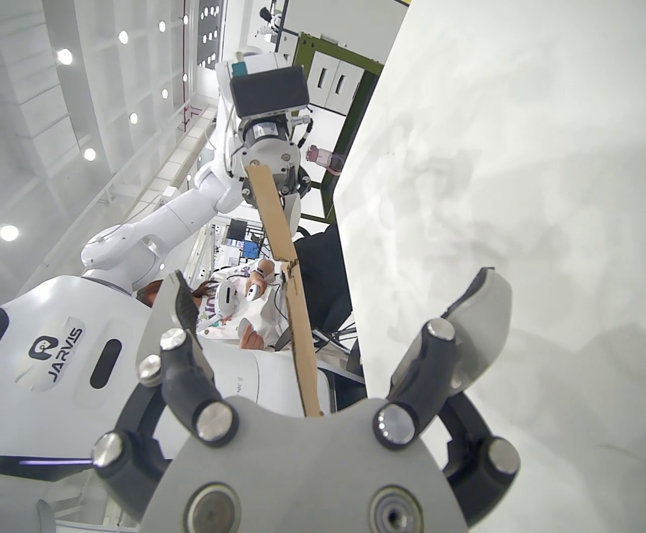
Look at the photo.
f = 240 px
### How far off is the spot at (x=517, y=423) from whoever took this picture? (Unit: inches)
6.7 in

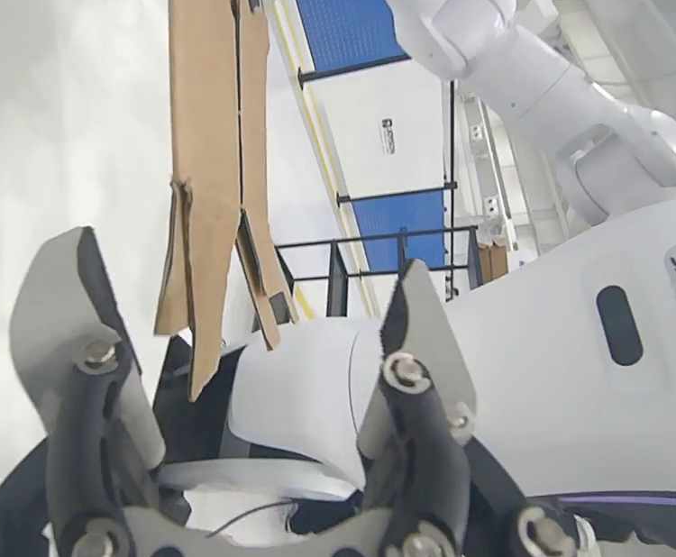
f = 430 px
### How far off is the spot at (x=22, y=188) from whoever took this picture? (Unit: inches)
9.9 in

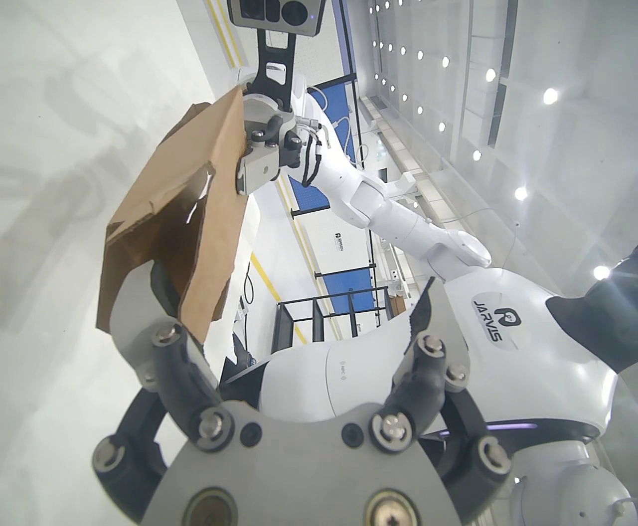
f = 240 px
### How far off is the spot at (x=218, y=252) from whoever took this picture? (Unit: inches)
5.1 in

